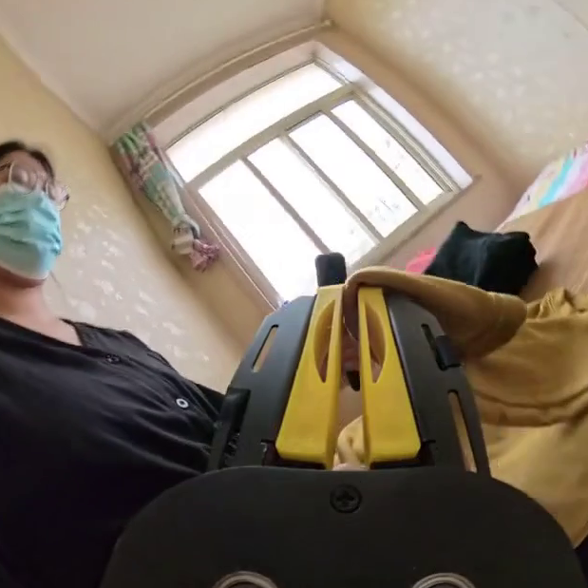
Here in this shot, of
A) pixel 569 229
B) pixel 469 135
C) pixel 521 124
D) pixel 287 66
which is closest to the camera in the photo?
pixel 569 229

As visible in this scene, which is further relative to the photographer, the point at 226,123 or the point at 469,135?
the point at 226,123

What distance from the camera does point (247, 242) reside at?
2.051m

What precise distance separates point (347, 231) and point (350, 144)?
866 mm

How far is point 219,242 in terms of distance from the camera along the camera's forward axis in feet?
6.279

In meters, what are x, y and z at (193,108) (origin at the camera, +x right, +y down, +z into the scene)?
(-1.034, -1.727, 2.121)

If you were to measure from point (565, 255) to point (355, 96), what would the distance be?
8.310 feet

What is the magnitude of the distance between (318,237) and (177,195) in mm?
1110

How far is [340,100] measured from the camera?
2197mm

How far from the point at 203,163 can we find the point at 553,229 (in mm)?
2529

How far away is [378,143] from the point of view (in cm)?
208.7

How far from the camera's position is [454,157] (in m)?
1.722

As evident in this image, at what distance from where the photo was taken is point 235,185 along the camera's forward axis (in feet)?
7.016

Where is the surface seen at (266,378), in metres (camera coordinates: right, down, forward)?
(-0.009, 0.025, 0.079)

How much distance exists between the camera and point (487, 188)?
1.632m

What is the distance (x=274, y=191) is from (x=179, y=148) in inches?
43.69

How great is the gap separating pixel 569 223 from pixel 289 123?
2.353 m

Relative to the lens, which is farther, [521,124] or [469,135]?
[469,135]

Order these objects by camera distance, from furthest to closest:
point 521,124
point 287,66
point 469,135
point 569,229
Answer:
point 287,66 > point 469,135 > point 521,124 > point 569,229

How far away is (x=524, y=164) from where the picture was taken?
4.483 feet

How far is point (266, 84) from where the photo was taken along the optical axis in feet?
7.526

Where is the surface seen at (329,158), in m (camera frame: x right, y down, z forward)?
(0.271, -1.179, 2.122)

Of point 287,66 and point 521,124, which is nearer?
point 521,124
